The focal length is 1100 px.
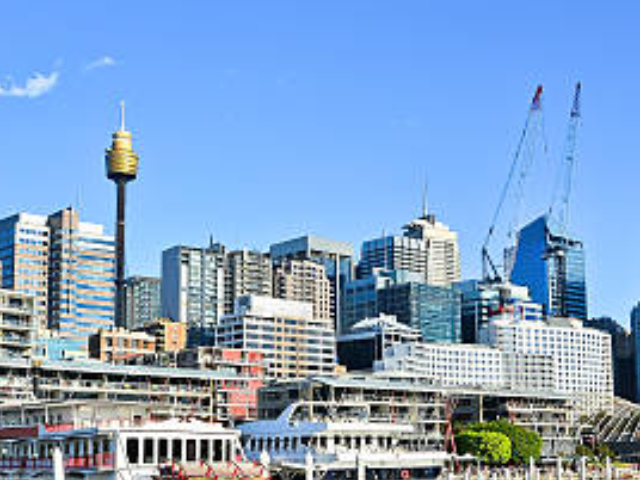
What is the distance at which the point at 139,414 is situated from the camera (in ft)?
253

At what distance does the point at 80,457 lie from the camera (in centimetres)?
7743

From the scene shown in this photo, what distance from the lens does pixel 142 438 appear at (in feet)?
245

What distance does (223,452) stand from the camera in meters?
78.3

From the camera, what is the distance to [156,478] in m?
72.7

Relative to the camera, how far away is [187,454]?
76.4 metres
